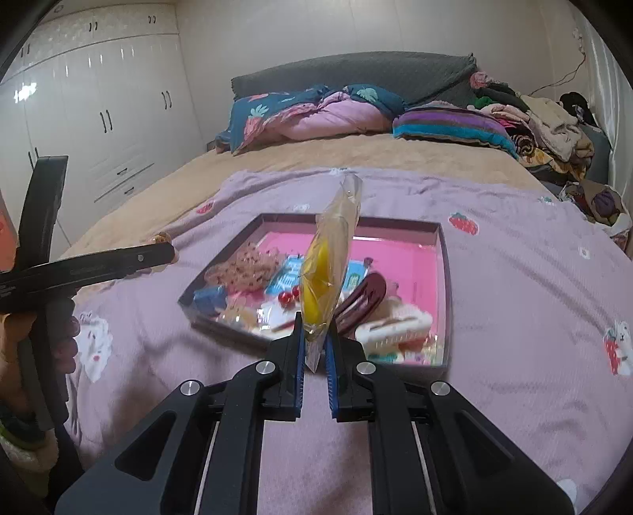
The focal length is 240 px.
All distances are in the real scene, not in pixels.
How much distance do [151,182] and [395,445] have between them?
2.651 meters

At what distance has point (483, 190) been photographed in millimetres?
455

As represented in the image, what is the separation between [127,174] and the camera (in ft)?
5.473

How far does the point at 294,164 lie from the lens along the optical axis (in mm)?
809

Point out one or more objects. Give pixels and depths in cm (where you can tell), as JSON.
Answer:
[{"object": "dark red hair clip", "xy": [361, 297], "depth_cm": 22.6}, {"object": "lilac blanket", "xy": [514, 317], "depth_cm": 20.2}, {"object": "lace bow", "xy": [247, 269]}, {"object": "box", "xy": [444, 277], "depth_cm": 24.8}]

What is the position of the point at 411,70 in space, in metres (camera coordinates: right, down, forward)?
(0.746, -1.454, 1.323)

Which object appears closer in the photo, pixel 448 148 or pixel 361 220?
pixel 361 220

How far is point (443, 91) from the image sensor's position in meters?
1.319

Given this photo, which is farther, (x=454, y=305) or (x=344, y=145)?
(x=344, y=145)

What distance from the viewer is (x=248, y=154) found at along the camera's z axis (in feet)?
3.845

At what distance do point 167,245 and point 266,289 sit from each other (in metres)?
0.147

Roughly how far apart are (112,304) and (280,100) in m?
1.257

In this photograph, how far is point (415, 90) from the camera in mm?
1397

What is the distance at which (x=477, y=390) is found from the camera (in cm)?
15.7

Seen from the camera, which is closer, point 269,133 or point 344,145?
point 344,145

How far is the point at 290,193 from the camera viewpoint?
1.765ft

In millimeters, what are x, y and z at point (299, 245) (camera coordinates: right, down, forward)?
(-23, -23, 386)

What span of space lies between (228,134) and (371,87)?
927mm
